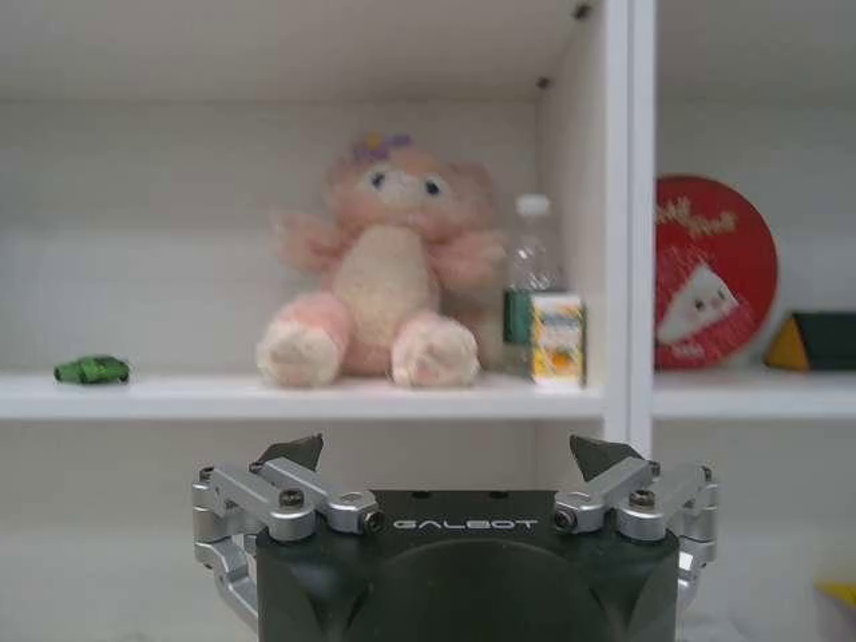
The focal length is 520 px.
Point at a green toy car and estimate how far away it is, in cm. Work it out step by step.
Position in the image: (91, 371)
Opposite edges: (54, 370), (130, 370)
Size in the image = 130 - 54 = 76 px
Actual size ~ 7.2 cm
Depth = focal length * actual size / size in the image = 520 * 7.2 / 76 = 49.3 cm
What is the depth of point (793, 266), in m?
0.653
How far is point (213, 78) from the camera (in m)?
0.571
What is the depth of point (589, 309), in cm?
44.8
